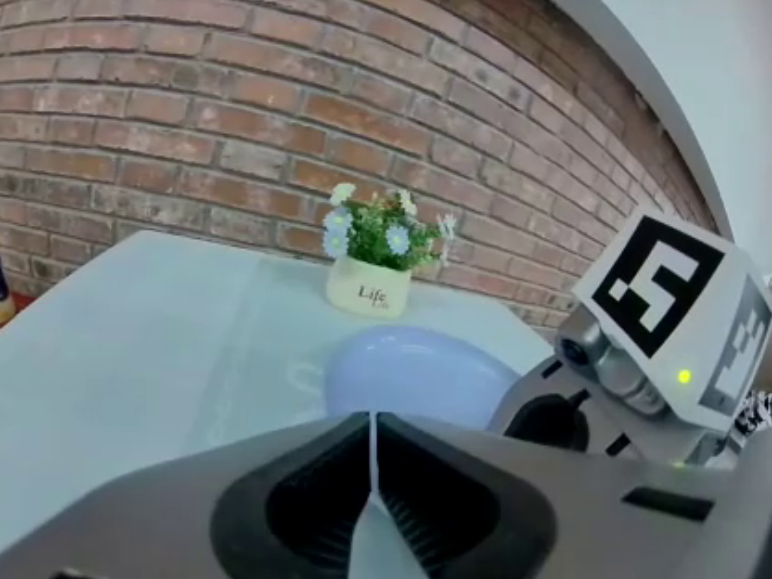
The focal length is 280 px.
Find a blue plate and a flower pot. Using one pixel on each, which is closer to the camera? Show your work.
Blue plate: at (401, 370), depth ≈ 29.4 cm
Flower pot: at (357, 286), depth ≈ 37.4 cm
Comparison: 29.4 < 37.4
Closer: blue plate
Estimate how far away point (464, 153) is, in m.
0.502
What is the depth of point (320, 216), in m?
0.494
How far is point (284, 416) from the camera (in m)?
0.205
